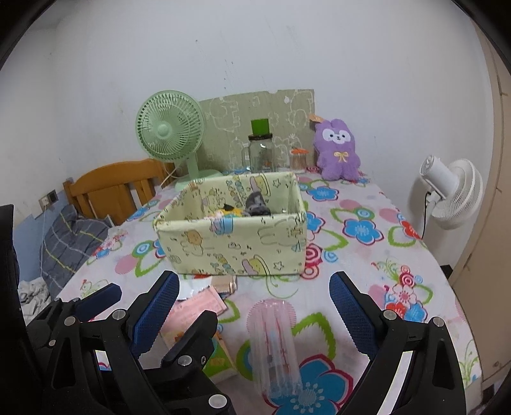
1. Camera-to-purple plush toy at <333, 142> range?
Somewhere near 51.6 cm.
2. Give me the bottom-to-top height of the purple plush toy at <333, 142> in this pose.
Its top is 14.9 cm up.
